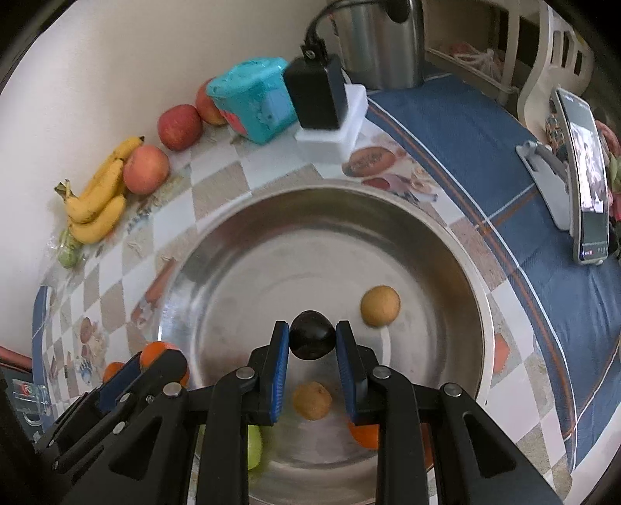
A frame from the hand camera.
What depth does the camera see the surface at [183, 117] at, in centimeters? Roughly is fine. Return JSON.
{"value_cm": 25}
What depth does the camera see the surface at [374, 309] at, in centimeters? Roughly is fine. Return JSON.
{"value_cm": 14}
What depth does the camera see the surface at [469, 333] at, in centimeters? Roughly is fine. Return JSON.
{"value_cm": 11}
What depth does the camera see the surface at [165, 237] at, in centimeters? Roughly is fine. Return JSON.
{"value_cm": 23}
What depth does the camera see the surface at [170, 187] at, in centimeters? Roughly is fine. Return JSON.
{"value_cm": 26}
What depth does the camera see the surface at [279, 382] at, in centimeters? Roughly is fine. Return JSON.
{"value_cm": 8}
